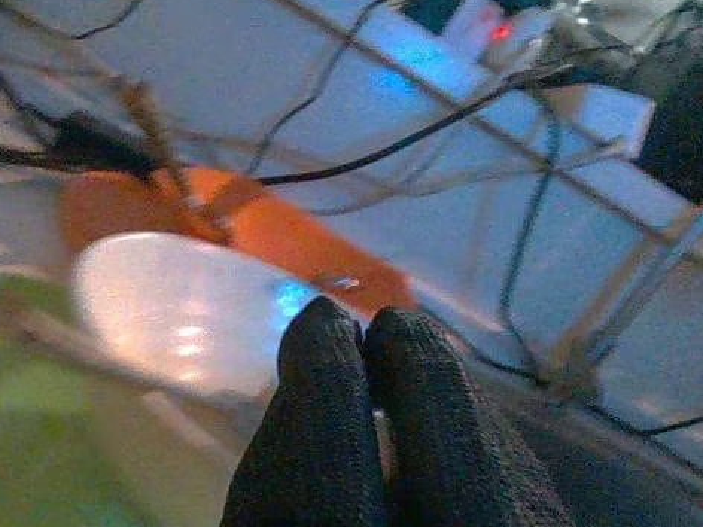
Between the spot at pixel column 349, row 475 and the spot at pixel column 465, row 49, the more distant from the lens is the spot at pixel column 465, row 49.
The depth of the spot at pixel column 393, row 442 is 3in.
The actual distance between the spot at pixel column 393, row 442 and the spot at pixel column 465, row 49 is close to 22in.
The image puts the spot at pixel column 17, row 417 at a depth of 7in.
